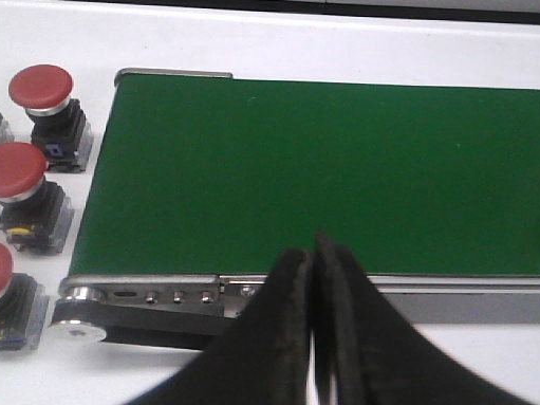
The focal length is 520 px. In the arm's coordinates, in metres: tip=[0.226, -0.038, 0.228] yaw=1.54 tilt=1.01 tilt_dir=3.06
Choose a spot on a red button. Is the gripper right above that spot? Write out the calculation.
Red button: pixel (40, 87)
Where the gripper would land: below the picture
Gap right in the picture ≈ -0.160 m
Gap up in the picture ≈ 0.200 m
Picture right, in the arm's axes = (cos(yaw), sin(yaw)) = (cos(1.54), sin(1.54)) = (0.031, 1.000)
Picture up, in the arm's axes = (-sin(yaw), cos(yaw)) = (-1.000, 0.031)
Move = gap right · picture right + gap up · picture up = -0.160 · (0.031, 1.000) + 0.200 · (-1.000, 0.031) = (-0.205, -0.154) m
Target = tip + move = (0.226, -0.038) + (-0.205, -0.154) = (0.021, -0.192) m
Length of the move = √((-0.205)² + (-0.154)²) = 0.256 m
Lined up (within 0.02 m)? 0.256 ≥ 0.02, so no
